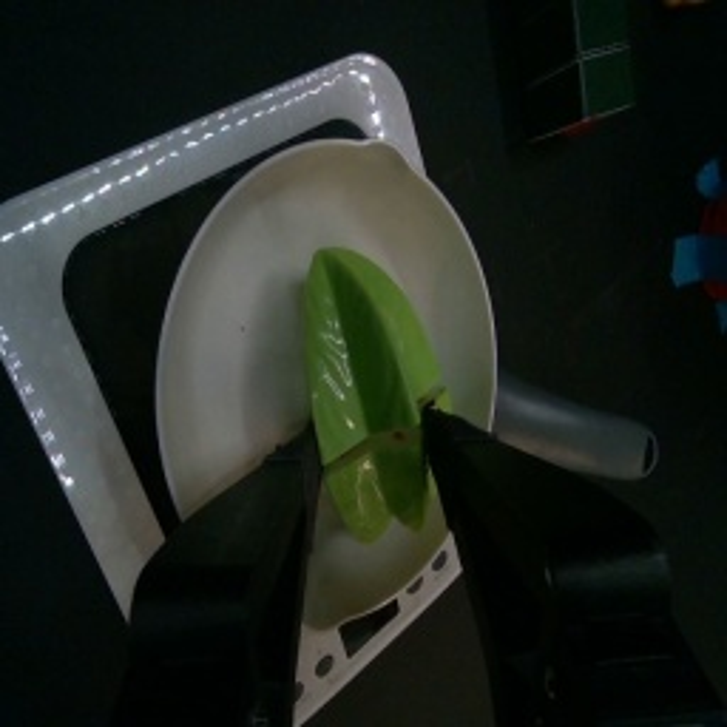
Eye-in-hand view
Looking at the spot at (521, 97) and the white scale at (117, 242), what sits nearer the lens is the white scale at (117, 242).
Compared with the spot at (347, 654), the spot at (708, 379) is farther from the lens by 12.0 centimetres.
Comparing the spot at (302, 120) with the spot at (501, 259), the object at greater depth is the spot at (501, 259).
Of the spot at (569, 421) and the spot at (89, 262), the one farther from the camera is the spot at (569, 421).
